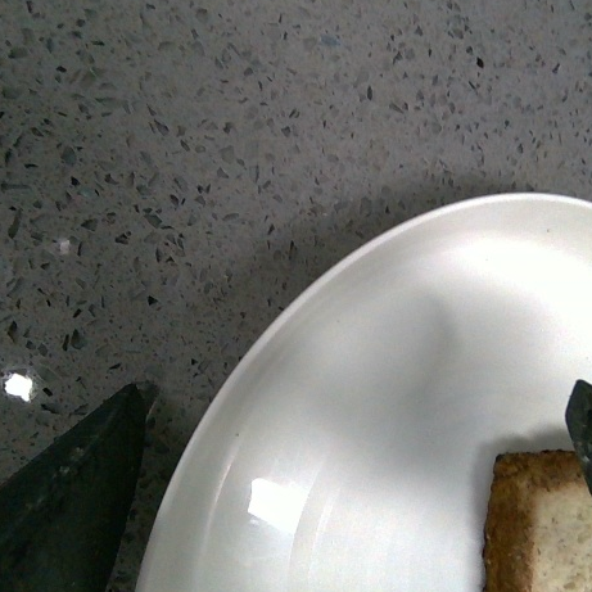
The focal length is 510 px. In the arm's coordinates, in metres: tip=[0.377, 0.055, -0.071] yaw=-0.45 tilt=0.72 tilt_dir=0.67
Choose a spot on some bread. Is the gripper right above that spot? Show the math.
Bread: at (550, 557)
Going straight down, the gripper lands at: (332, 399)
Offset right in the image: about 0.057 m
Offset up in the image: about -0.037 m
Image right, in the arm's axes = (cos(yaw), sin(yaw)) = (cos(-0.45), sin(-0.45)) = (0.900, -0.435)
Image up, in the arm's axes = (-sin(yaw), cos(yaw)) = (0.435, 0.900)
Move = offset right * image right + offset up * image up = 0.057 * (0.900, -0.435) + (-0.037) * (0.435, 0.900) = (0.035, -0.058) m
New position = tip + move = (0.377, 0.055) + (0.035, -0.058) = (0.412, -0.003) m
Length of the move = sqrt(0.035^2 + (-0.058)^2) = 0.068 m
Lined up (within 0.02 m)? 0.068 >= 0.02, so no
